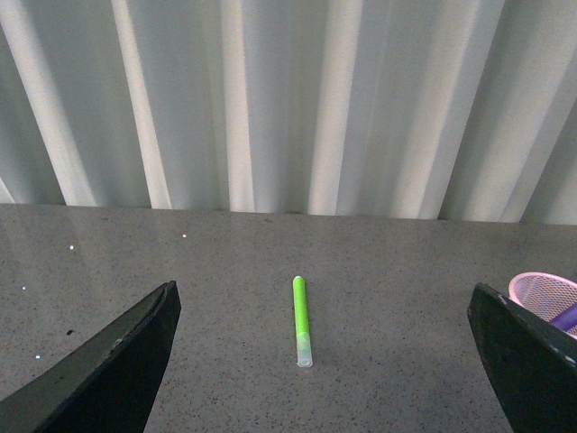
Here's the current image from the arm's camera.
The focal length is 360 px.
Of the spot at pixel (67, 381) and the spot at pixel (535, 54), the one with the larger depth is the spot at pixel (535, 54).
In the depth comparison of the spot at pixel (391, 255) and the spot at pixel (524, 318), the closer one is the spot at pixel (524, 318).
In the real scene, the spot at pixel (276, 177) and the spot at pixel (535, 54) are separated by 17 inches, point to point.
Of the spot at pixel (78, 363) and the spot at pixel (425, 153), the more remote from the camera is the spot at pixel (425, 153).
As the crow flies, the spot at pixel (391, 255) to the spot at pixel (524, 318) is 20 inches.
